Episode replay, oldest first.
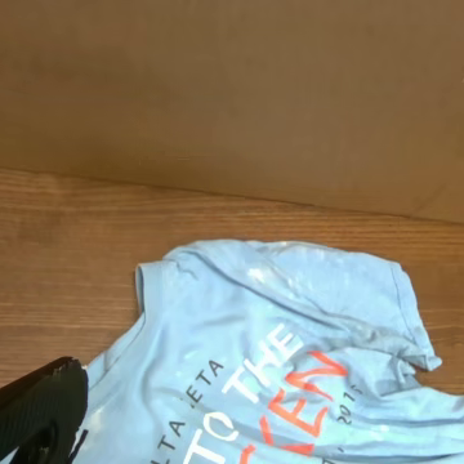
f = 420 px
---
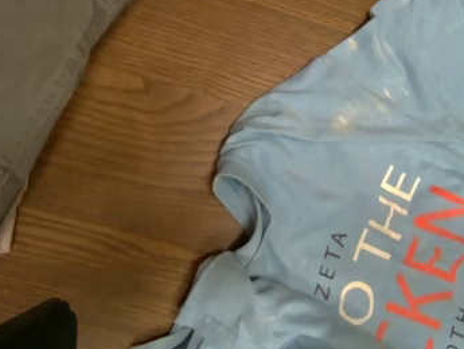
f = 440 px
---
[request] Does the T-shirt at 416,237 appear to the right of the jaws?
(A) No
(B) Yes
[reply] (B)
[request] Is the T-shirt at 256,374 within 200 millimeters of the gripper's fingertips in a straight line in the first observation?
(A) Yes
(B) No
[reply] (B)
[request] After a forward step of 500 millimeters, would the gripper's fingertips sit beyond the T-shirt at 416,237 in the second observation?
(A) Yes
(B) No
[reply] (A)
